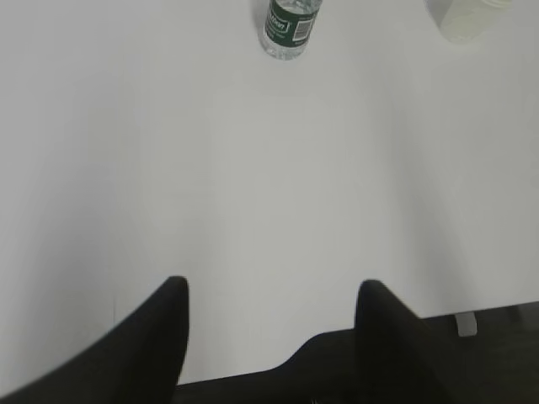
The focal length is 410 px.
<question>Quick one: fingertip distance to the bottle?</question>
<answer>40.5 cm</answer>
